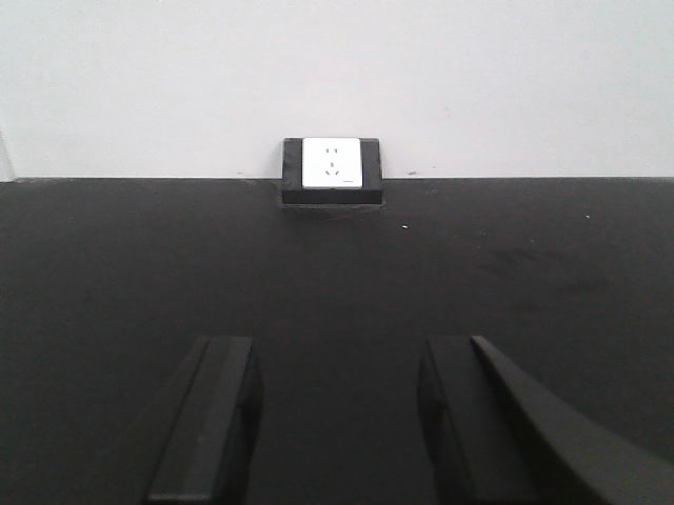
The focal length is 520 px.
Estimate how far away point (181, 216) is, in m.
0.722
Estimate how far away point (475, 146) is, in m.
0.807
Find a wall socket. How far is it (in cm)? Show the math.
Location: (331, 160)
Edge pixels: (302, 163), (361, 163)
Span in the image = 361 - 302 = 59 px
Real span ≈ 8.6 cm
Depth = focal length * real span / span in the image = 520 * 8.6 / 59 = 75.8 cm
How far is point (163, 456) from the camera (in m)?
0.079
